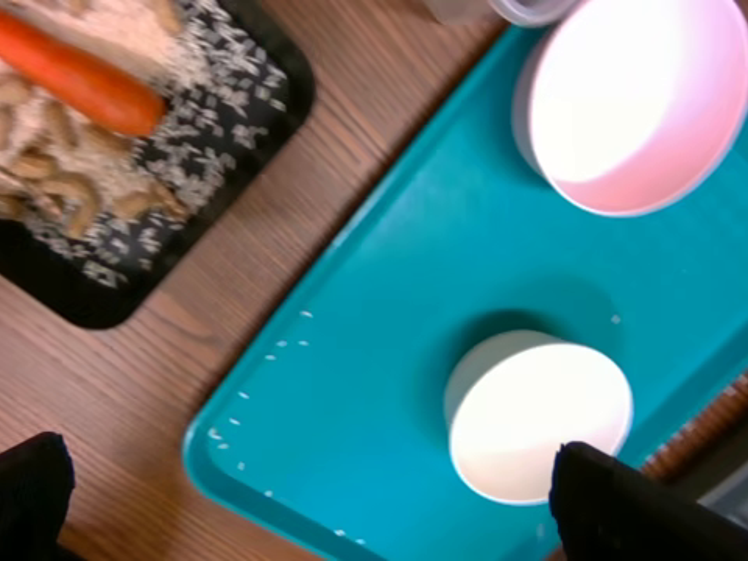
When the white bowl at (538, 390) is dragged toward the photo's centre, which side of it leads, right or left?

left

If the image were rotated 180 degrees, which side would the white bowl at (538, 390) be on, right or left?

left

